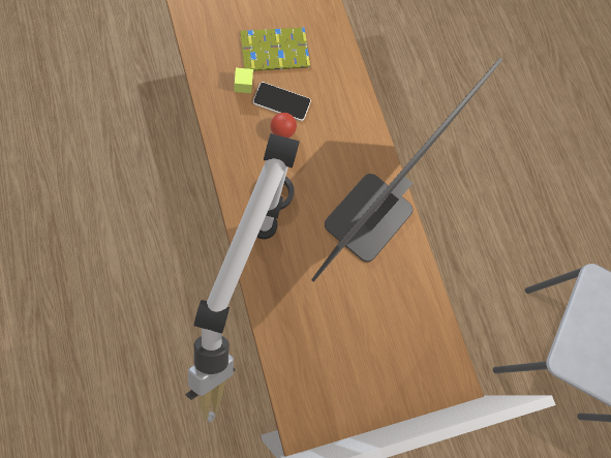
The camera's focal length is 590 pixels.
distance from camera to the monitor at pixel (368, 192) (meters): 1.68
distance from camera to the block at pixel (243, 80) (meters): 1.68
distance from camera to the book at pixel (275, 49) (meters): 1.77
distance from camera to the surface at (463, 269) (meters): 2.62
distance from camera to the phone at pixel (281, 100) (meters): 1.72
